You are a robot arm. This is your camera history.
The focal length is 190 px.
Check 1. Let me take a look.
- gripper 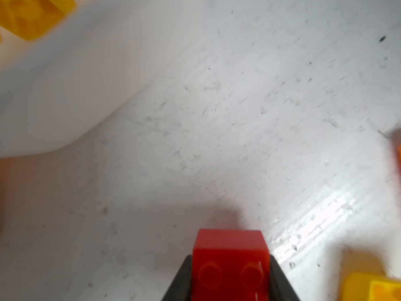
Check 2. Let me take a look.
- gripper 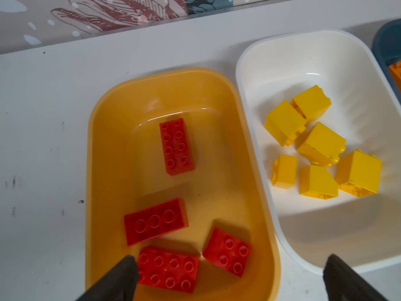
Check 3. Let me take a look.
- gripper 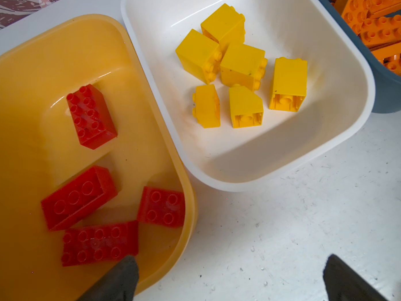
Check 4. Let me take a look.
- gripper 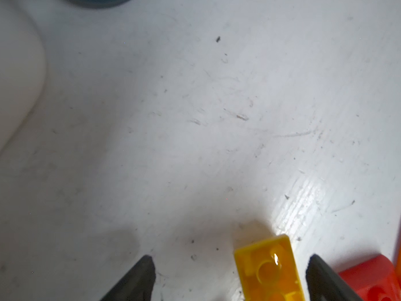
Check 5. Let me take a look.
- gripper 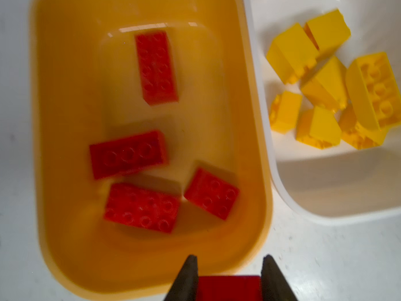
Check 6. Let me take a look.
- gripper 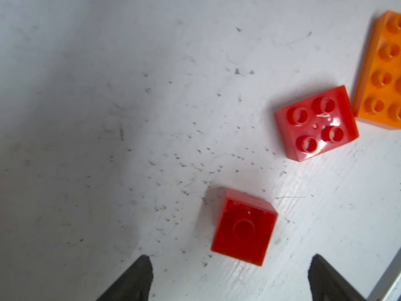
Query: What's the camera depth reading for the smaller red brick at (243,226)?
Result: The camera is 10.8 cm from the smaller red brick at (243,226).
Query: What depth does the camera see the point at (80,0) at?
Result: 14.0 cm from the camera.
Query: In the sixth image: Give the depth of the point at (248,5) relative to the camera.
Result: I'd say 12.4 cm.
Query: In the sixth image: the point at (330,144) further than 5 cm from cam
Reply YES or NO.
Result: YES
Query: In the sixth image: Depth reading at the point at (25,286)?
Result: The point at (25,286) sits about 15.4 cm away.
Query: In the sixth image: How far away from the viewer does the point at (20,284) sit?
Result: Around 15.5 cm.
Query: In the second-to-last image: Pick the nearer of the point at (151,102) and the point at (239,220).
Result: The point at (239,220), it seems.
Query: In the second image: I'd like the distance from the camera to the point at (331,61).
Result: I'd say 23.6 cm.
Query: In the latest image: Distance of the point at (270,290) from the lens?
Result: Close to 13.0 cm.
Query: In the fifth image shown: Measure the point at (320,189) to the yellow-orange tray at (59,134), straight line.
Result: 24.6 cm or so.
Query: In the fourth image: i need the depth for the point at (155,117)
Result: I'd estimate 13.2 cm.
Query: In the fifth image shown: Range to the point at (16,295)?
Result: Approximately 20.7 cm.
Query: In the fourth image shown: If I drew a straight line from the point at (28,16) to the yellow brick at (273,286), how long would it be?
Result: roughly 21.4 cm
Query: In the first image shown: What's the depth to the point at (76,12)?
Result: That's 12.0 cm.
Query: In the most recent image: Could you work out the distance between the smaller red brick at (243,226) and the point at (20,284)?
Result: It comes to 16.4 cm.
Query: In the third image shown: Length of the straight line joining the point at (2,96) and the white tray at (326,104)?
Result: Somewhere around 34.2 cm.
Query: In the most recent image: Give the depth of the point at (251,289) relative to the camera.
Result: Estimated at 13.2 cm.
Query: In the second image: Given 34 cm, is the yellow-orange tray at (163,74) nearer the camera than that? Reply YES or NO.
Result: YES
